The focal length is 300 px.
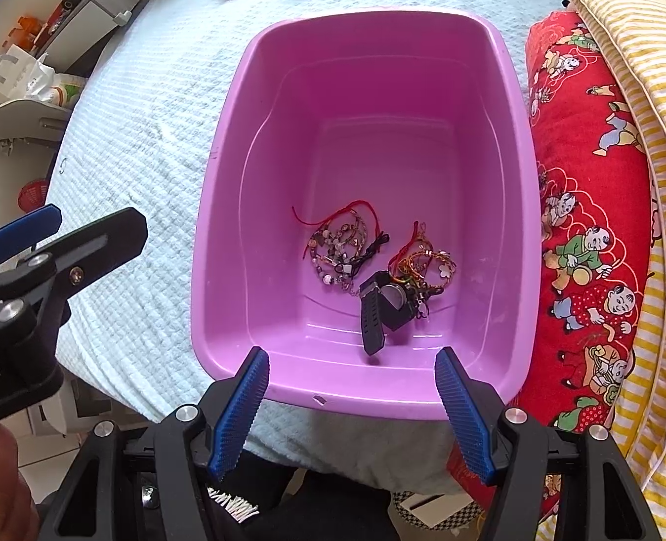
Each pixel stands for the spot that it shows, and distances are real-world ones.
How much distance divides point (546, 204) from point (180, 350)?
52.4cm

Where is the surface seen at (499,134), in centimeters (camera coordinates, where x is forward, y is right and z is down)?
(21.0, 13.7, -11.7)

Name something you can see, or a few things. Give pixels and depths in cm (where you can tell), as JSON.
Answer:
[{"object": "beads", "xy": [343, 250], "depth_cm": 37.9}, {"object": "watch", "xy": [382, 304]}]

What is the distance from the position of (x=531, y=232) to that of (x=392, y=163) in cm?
24.8

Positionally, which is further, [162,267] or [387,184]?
[162,267]

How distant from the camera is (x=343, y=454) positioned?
35.3 cm

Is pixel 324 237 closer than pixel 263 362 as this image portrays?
No

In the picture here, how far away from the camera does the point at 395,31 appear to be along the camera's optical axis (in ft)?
0.764

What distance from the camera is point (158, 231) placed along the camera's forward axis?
0.472 m

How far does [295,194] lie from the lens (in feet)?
1.240

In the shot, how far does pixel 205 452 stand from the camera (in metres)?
0.062

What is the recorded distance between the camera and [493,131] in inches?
8.76

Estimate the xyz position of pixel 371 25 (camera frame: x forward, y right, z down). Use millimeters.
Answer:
(232, 33, -248)

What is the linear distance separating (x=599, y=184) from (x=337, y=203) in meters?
0.307

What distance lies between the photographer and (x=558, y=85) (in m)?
0.195

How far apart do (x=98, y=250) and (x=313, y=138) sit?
0.378m

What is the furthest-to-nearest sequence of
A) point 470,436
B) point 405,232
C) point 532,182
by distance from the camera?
point 405,232 → point 532,182 → point 470,436

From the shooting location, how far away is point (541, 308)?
190mm
